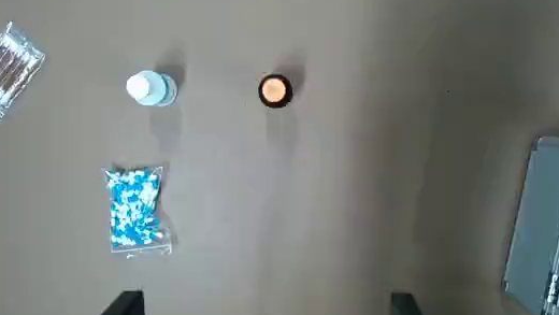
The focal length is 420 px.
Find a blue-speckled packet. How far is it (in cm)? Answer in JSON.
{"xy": [138, 227], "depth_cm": 63.3}
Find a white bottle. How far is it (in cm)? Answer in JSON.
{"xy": [153, 88], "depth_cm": 53.3}
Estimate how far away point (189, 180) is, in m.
0.631
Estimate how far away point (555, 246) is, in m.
0.533
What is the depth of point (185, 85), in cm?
61.4
